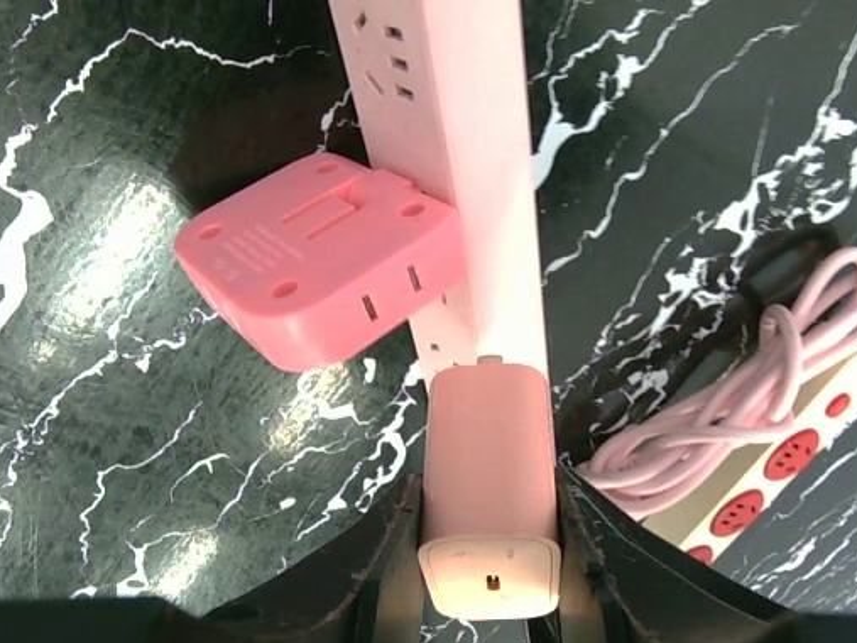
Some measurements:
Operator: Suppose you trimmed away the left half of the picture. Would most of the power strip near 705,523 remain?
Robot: yes
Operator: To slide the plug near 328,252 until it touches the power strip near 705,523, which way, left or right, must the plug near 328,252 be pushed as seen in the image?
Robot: right
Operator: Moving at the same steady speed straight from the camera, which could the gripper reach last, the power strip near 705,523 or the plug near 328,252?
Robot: the power strip
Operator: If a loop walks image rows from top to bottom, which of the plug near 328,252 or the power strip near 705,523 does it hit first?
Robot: the plug
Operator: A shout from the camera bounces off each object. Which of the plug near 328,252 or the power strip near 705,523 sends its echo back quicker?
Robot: the plug
